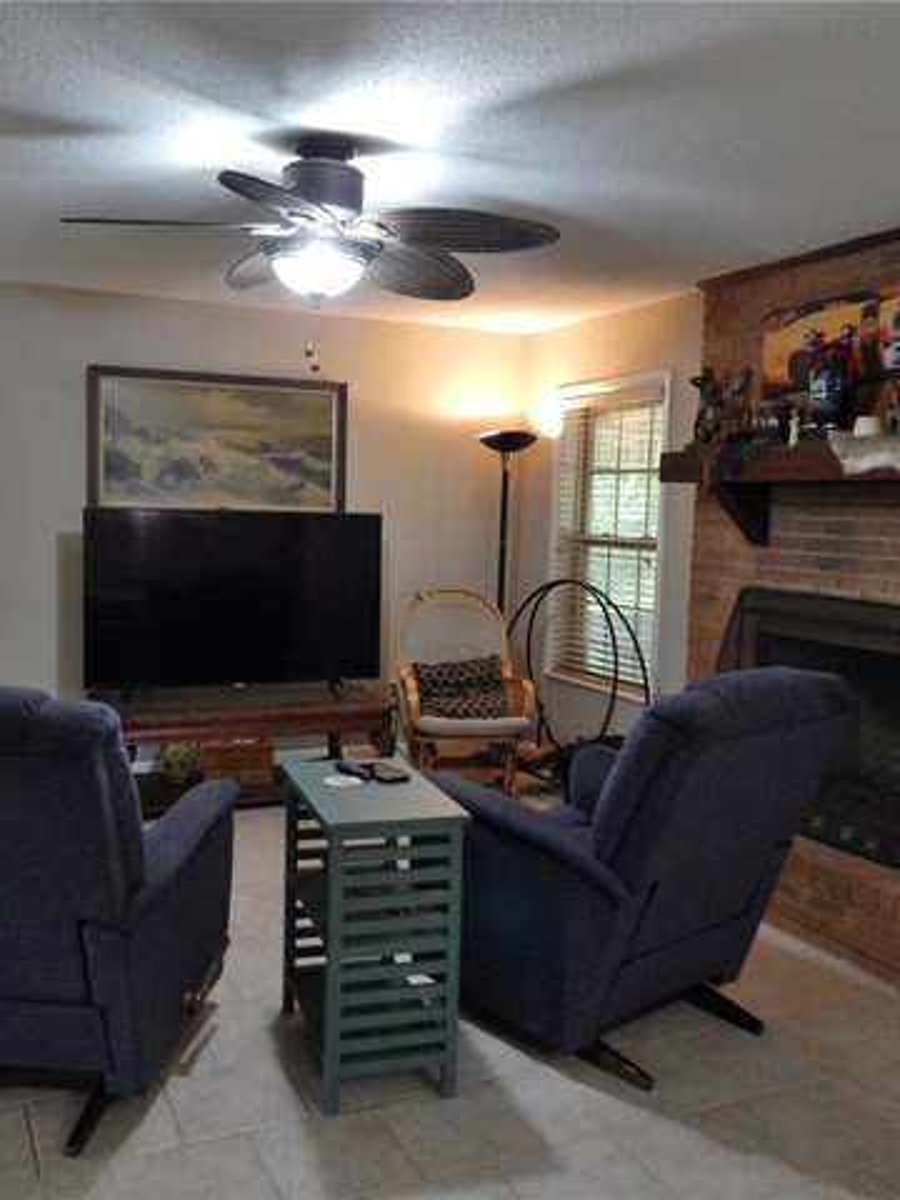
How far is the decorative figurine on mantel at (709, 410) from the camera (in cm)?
412.9
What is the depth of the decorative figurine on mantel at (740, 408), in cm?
406.6
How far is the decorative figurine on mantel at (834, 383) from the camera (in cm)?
362.3
